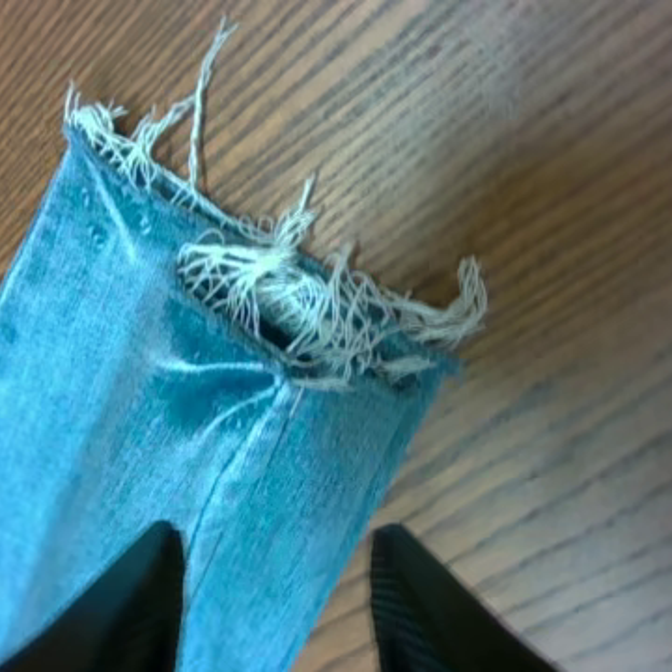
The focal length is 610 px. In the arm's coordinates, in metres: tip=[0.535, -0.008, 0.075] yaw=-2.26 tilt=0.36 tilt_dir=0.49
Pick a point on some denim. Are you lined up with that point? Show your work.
Denim: pixel (137, 419)
Going straight down, the gripper lands at: (368, 384)
Gap right in the picture ≈ -0.076 m
Gap up in the picture ≈ -0.022 m
Picture right, in the arm's axes = (cos(yaw), sin(yaw)) = (cos(-2.26), sin(-2.26)) = (-0.636, -0.772)
Picture up, in the arm's axes = (-sin(yaw), cos(yaw)) = (0.772, -0.636)
Move = gap right × picture right + gap up × picture up = -0.076 × (-0.636, -0.772) + (-0.022) × (0.772, -0.636) = (0.031, 0.073) m
Goal = tip + move = (0.535, -0.008) + (0.031, 0.073) = (0.566, 0.065) m
Distance to move = √(0.031² + 0.073²) = 0.079 m
Lined up (within 0.02 m)? 0.079 ≥ 0.02, so no
